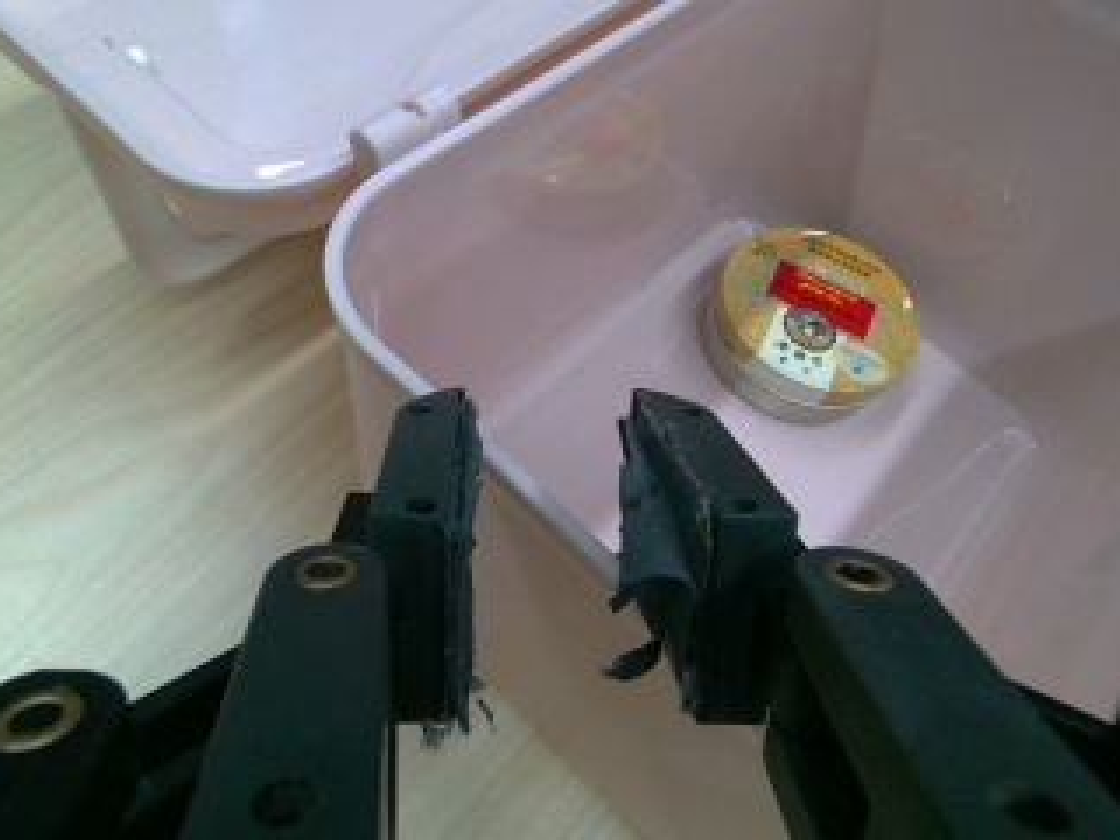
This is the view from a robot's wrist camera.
Prompt: How far does the lid at <232, 85> sit from the small round gold tin at <810, 313>, in centimeters? Number only.
Response: 19.2

Prompt: How wide is the small round gold tin from the gripper's point of view, in centimeters? Number only.
Response: 6.7

Prompt: distance camera the small round gold tin
Measure in centimeters. Number only.
Response: 25.7

